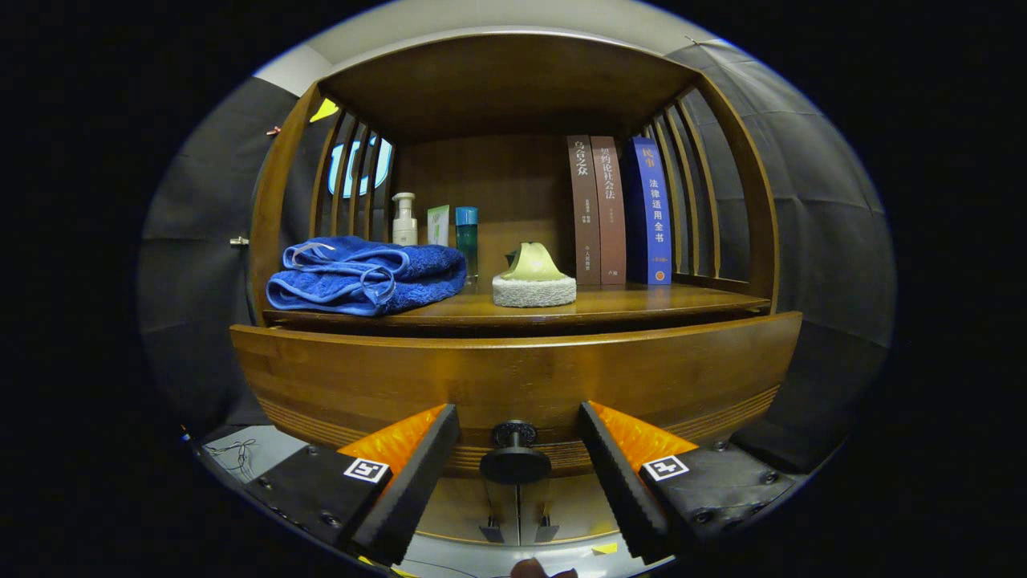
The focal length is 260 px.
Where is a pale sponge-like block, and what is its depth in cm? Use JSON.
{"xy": [515, 294], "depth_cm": 20.5}
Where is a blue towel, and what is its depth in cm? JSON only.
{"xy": [351, 275], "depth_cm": 17.9}
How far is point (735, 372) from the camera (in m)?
0.139
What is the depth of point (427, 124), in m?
0.375
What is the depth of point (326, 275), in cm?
17.9
